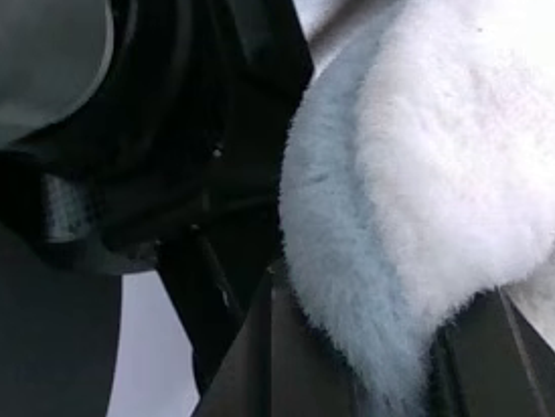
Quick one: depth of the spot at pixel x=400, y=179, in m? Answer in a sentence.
In this image, the depth of the spot at pixel x=400, y=179 is roughly 0.074 m.
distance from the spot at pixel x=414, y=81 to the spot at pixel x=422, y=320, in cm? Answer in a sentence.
The straight-line distance between the spot at pixel x=414, y=81 and the spot at pixel x=422, y=320 is 2.3 cm.
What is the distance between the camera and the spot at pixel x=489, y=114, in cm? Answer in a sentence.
The range from the camera to the spot at pixel x=489, y=114 is 7.9 cm.
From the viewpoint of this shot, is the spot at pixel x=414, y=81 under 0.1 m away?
yes
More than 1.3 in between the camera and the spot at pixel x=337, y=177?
yes
